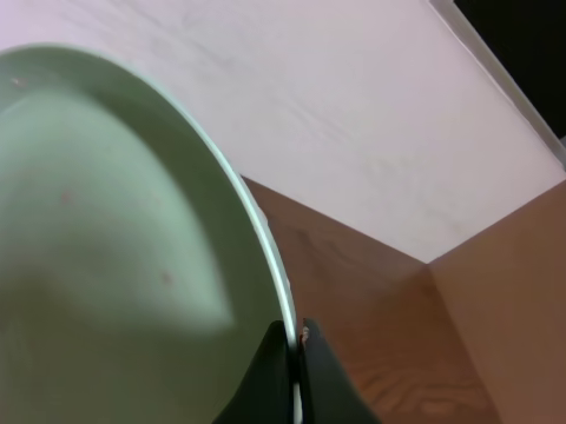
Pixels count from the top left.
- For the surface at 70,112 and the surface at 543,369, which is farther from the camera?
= surface at 543,369
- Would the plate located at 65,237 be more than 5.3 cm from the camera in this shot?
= Yes
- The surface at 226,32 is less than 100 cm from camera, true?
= Yes
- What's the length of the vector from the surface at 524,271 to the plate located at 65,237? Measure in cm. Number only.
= 85.9
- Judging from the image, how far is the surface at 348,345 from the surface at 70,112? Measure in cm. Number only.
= 52.0
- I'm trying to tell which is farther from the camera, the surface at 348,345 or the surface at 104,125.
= surface at 348,345
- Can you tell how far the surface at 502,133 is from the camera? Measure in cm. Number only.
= 67.3
